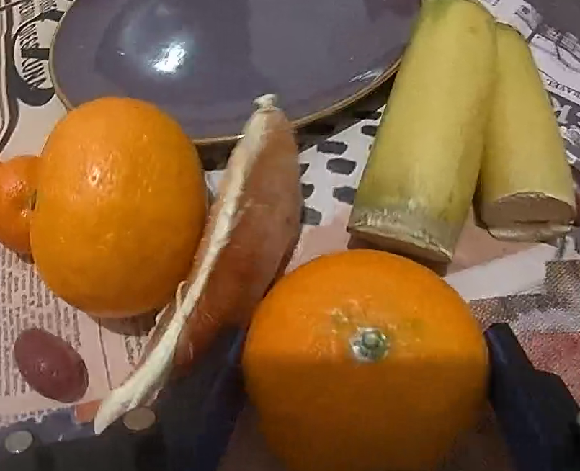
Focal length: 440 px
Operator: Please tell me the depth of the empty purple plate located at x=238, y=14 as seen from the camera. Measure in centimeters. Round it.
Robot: around 21 cm
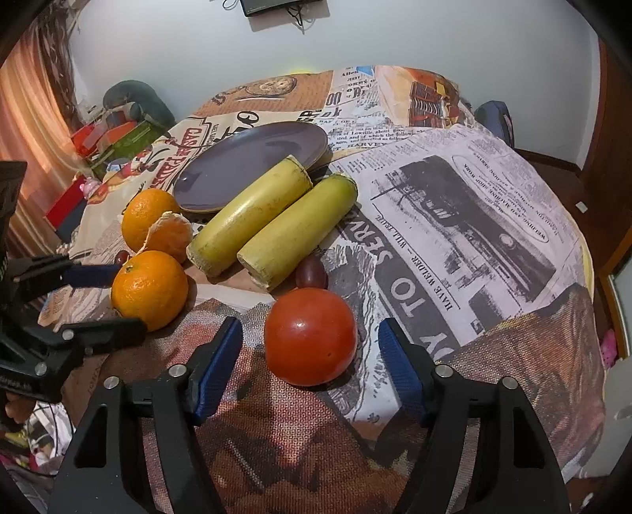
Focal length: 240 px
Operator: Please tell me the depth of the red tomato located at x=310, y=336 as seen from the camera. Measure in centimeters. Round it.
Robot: around 10 cm
